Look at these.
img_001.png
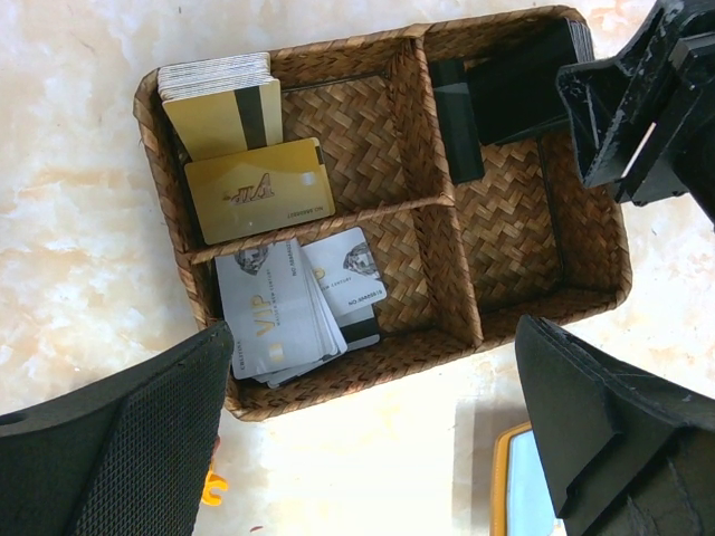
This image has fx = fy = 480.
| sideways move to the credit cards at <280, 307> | left: 6.5 cm |
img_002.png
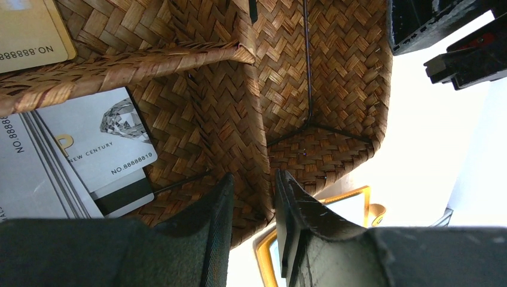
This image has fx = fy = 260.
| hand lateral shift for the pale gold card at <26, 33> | left: 10.4 cm |
